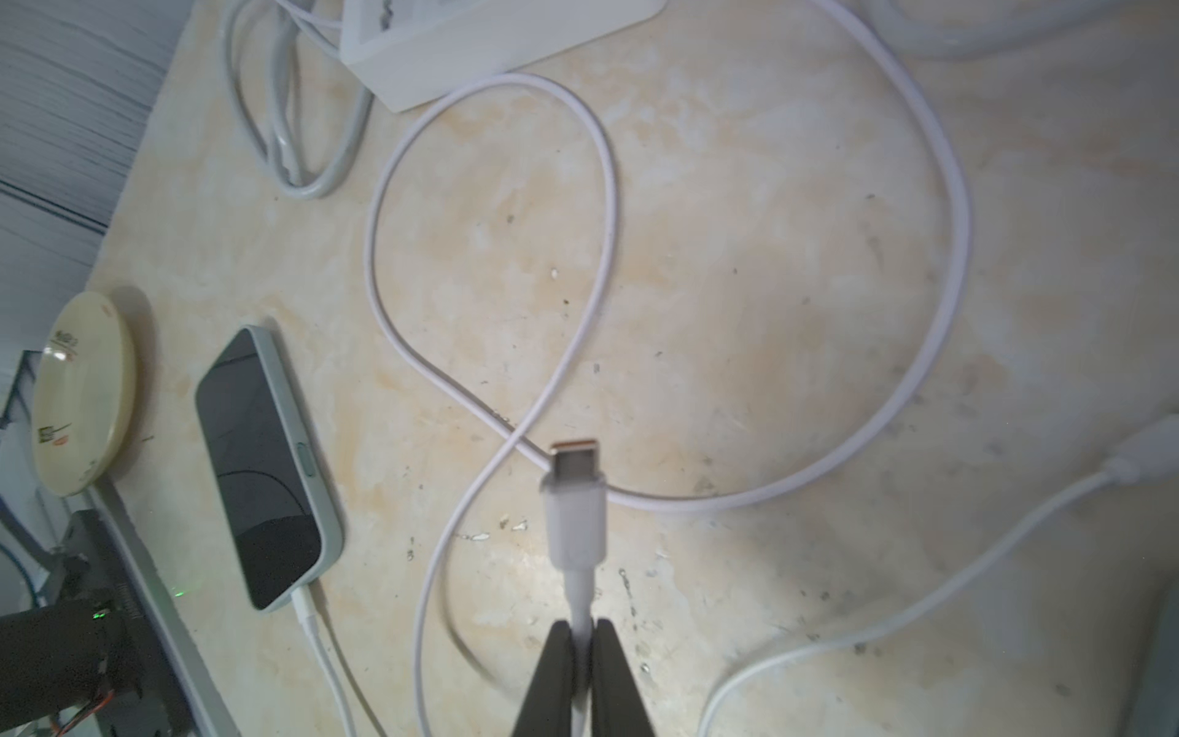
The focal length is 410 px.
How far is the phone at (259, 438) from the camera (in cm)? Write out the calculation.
Actual size ≈ 14.5 cm
Edge pixels: (231, 340), (301, 585)
Apparent size = √((301 - 231)² + (585 - 340)²) = 255 px
Depth = focal length · actual size / apparent size = 410 · 14.5 / 255 = 23.3 cm
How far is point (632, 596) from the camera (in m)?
0.15
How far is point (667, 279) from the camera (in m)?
0.16
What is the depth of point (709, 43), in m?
0.16
